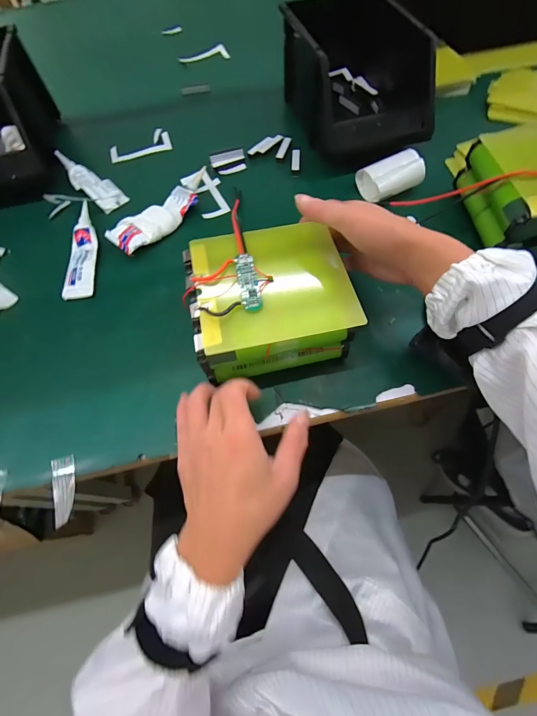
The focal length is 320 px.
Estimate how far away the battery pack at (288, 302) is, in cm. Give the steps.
Opposite edges: (237, 199), (237, 377)
Actual span ≈ 17.8 cm
Apparent span = 377 − 199 = 178 px
Distance from the camera = focal length × actual span / apparent span = 320 × 17.8 / 178 = 32.0 cm
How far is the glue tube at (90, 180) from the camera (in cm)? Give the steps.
Opposite edges: (54, 151), (123, 205)
Actual span ≈ 13.3 cm
Apparent span = √((123 − 54)² + (205 − 151)²) = 88 px
Distance from the camera = focal length × actual span / apparent span = 320 × 13.3 / 88 = 48.4 cm
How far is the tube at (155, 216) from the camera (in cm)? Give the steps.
Opposite edges: (105, 237), (205, 171)
Actual span ≈ 16.6 cm
Apparent span = √((205 − 105)² + (237 − 171)²) = 120 px
Distance from the camera = focal length × actual span / apparent span = 320 × 16.6 / 120 = 44.3 cm
